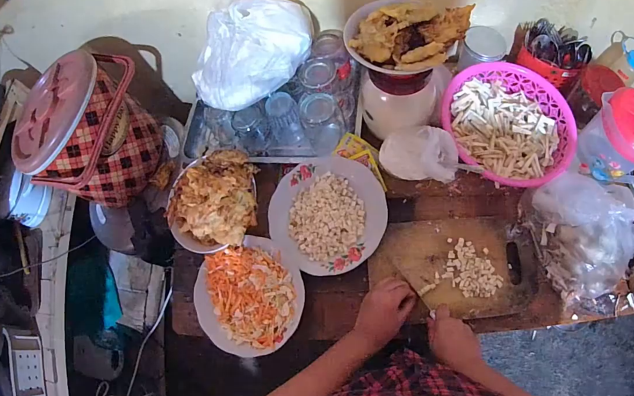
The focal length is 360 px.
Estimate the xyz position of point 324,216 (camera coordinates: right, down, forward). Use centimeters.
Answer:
(1.2, 3.1, 62.0)

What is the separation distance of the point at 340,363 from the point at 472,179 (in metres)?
0.409

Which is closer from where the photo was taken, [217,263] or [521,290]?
[521,290]

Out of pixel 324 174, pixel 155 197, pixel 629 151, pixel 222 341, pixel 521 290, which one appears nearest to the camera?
pixel 629 151

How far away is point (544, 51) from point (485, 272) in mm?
475

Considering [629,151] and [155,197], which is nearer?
[629,151]

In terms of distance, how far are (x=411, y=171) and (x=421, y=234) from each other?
11.6 cm

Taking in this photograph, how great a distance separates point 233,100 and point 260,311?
1.227ft

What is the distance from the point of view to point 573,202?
0.420 meters

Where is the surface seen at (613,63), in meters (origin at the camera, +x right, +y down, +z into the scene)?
(0.655, -0.343, 0.572)

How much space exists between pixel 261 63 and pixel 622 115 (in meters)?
0.583

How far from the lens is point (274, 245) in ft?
2.085

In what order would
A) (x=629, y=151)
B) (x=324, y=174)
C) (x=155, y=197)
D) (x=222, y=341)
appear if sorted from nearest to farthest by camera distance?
(x=629, y=151), (x=222, y=341), (x=324, y=174), (x=155, y=197)

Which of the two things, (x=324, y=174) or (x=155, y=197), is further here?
(x=155, y=197)

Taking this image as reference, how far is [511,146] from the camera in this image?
57.9cm

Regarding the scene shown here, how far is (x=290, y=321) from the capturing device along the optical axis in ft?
1.902

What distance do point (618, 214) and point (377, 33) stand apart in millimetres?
417

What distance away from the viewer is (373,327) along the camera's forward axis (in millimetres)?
493

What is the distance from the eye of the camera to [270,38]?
589mm

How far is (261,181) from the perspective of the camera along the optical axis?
705mm

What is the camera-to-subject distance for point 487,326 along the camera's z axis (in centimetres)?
53.9

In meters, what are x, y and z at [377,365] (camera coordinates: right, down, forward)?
(0.077, 0.229, 0.446)

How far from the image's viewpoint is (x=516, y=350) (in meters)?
1.168
